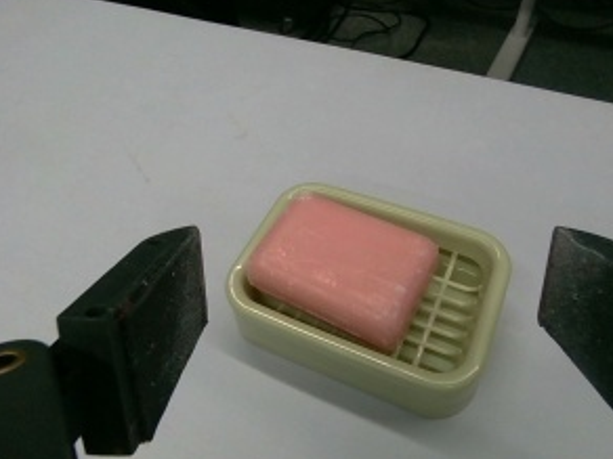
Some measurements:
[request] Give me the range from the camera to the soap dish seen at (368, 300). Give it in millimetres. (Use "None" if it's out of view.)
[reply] 189 millimeters
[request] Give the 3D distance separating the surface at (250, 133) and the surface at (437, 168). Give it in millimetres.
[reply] 132 millimeters
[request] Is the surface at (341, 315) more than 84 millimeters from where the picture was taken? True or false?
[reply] True
